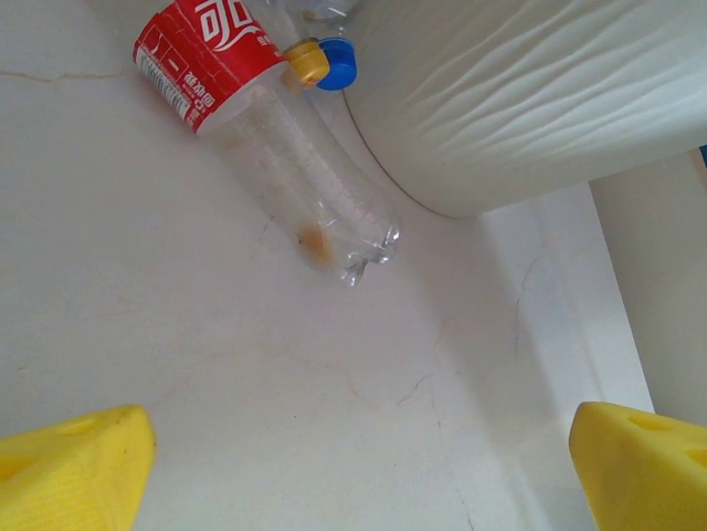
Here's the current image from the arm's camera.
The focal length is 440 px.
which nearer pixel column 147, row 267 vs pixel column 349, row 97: Pixel column 147, row 267
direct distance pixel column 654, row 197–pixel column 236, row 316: 66.3 centimetres
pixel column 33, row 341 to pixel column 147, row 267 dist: 5.5 centimetres
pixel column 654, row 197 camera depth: 63.9 centimetres
